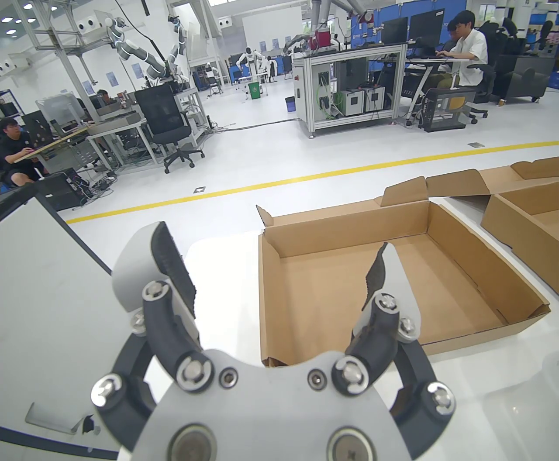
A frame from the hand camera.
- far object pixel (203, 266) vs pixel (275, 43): Pixel (275, 43).
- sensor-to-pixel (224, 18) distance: 16.3 ft.
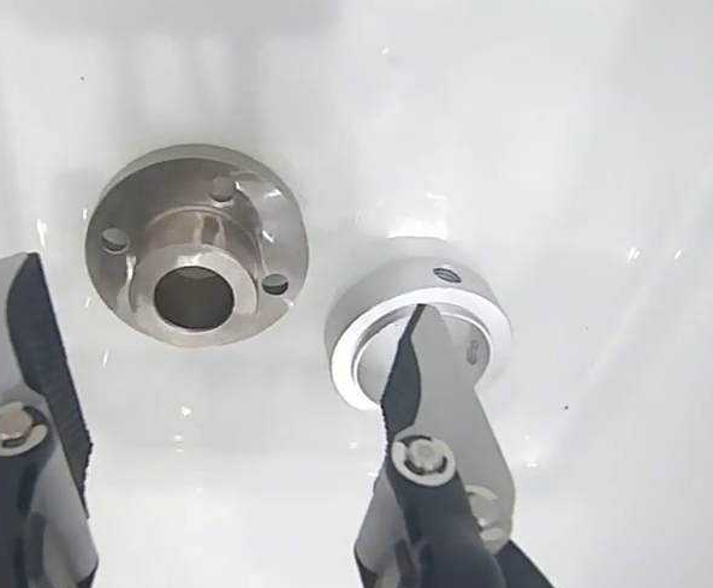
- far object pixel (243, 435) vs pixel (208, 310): Pixel (243, 435).
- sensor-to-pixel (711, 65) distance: 0.5 ft.
